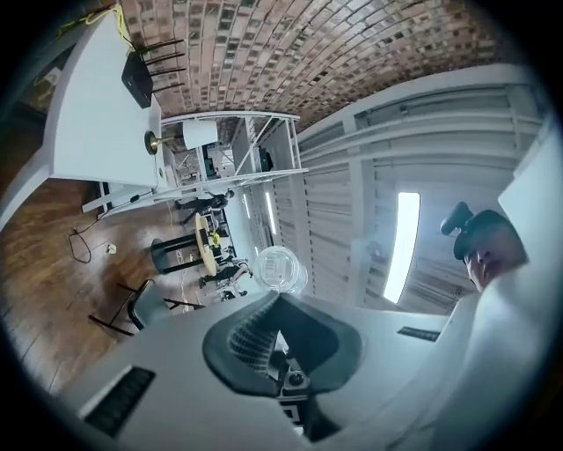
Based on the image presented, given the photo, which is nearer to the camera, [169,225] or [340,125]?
[340,125]

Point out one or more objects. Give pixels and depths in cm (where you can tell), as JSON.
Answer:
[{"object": "cup", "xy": [280, 269]}, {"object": "small lamp", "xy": [190, 137], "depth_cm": 61.3}]

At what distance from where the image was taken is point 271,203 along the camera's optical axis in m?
4.89

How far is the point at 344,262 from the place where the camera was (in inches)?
113.17

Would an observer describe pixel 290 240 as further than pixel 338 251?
Yes

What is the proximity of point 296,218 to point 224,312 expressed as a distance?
11.909 ft

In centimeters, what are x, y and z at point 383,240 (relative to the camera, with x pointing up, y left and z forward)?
(-30.3, -180.6, 195.7)

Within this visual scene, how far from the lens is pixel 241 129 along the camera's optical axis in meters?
1.40

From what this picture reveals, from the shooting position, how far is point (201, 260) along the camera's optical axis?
6.961ft

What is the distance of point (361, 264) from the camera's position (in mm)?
2050

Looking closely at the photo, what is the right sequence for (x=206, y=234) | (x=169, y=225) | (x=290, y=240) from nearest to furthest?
(x=206, y=234), (x=169, y=225), (x=290, y=240)

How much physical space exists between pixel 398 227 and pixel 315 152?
6.040 feet

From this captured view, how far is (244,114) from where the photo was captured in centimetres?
113.1

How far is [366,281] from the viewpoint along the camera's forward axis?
91.17 inches

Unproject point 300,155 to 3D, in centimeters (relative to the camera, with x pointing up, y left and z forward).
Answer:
(141.1, -43.6, 261.3)

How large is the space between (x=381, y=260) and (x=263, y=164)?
2.54 meters

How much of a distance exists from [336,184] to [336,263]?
191.7cm

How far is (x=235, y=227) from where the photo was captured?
19.144 ft
